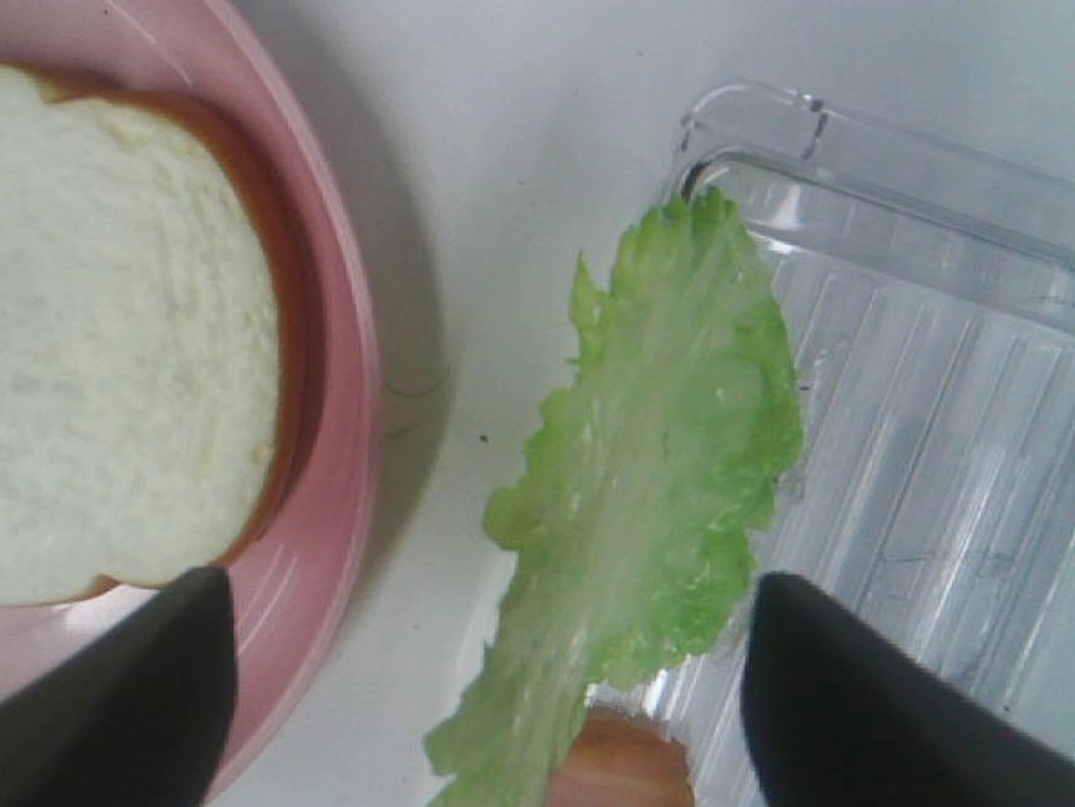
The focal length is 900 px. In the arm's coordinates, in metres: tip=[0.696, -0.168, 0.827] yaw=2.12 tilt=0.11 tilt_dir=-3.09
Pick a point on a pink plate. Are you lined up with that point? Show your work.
Pink plate: at (191, 46)
Spot straight below the gripper: (496, 635)
Offset right in the image: about -0.051 m
Offset up in the image: about 0.081 m
Image right, in the arm's axes = (cos(yaw), sin(yaw)) = (cos(2.12), sin(2.12)) = (-0.522, 0.853)
Image up, in the arm's axes = (-sin(yaw), cos(yaw)) = (-0.853, -0.522)
Move = offset right * image right + offset up * image up = -0.051 * (-0.522, 0.853) + 0.081 * (-0.853, -0.522) = (-0.042, -0.086) m
Goal = tip + move = (0.696, -0.168) + (-0.042, -0.086) = (0.654, -0.254) m
Length of the move = sqrt((-0.042)^2 + (-0.086)^2) = 0.096 m
Lined up (within 0.02 m)? 0.096 >= 0.02, so no
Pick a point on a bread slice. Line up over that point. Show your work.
Bread slice: at (102, 252)
Spot straight below the gripper: (496, 635)
Offset right in the image: about -0.066 m
Offset up in the image: about 0.044 m
Image right, in the arm's axes = (cos(yaw), sin(yaw)) = (cos(2.12), sin(2.12)) = (-0.522, 0.853)
Image up, in the arm's axes = (-sin(yaw), cos(yaw)) = (-0.853, -0.522)
Move = offset right * image right + offset up * image up = -0.066 * (-0.522, 0.853) + 0.044 * (-0.853, -0.522) = (-0.003, -0.079) m
Goal = tip + move = (0.696, -0.168) + (-0.003, -0.079) = (0.693, -0.247) m
Length of the move = sqrt((-0.003)^2 + (-0.079)^2) = 0.079 m
Lined up before the move (within 0.02 m)? 0.079 >= 0.02, so no
